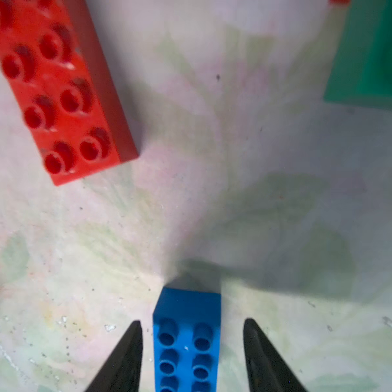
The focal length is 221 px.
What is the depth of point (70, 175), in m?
0.09
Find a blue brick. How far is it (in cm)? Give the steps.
Pixel: (186, 339)
Edges: (153, 339), (220, 339)
Size in the image = 220 - 153 = 67 px
Real size ≈ 3.0 cm
Distance = focal length · real size / size in the image = 221 · 3.0 / 67 = 9.9 cm
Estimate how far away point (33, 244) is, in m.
0.12
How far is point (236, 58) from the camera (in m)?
0.09
